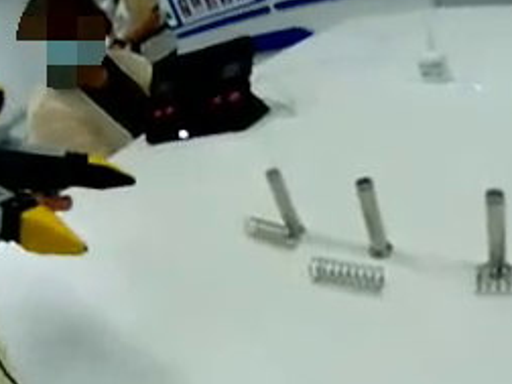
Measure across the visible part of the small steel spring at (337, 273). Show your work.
Physical size ≈ 5.3 cm
Edge pixels: (308, 269), (383, 280)
Apparent size = sqrt((383 - 308)^2 + (280 - 269)^2) = 76 px
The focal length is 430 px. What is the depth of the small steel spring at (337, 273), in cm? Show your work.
Depth = focal length * physical size / apparent size = 430 * 5.3 / 76 = 30.0 cm
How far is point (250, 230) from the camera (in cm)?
37.3
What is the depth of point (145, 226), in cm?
45.3
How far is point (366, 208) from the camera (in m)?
0.27
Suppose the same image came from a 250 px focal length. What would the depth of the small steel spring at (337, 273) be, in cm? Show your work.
Depth = focal length * physical size / apparent size = 250 * 5.3 / 76 = 17.4 cm
